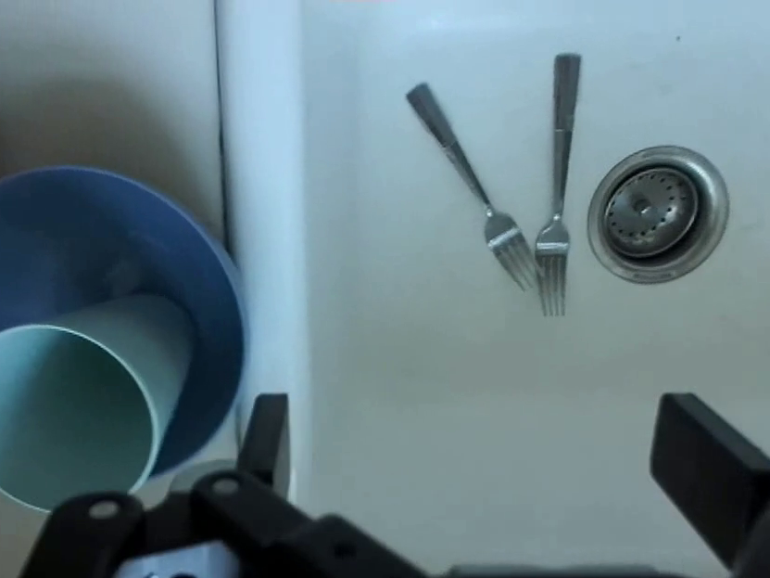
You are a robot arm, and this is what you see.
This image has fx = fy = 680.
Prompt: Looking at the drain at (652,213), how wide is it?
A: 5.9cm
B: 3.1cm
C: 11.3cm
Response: C

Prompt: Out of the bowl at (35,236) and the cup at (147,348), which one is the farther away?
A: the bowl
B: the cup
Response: A

